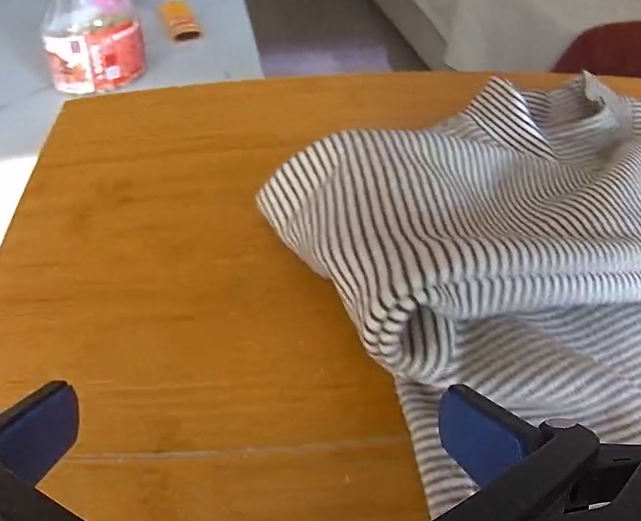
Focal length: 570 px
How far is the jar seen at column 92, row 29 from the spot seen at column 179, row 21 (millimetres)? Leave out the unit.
213
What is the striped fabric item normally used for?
It appears to be a garment, which is normally worn on the body.
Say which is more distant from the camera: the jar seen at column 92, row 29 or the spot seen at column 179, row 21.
spot seen at column 179, row 21
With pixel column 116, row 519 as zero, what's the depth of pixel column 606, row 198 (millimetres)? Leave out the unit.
52
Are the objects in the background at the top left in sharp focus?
No, slightly blurred
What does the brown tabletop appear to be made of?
Wood
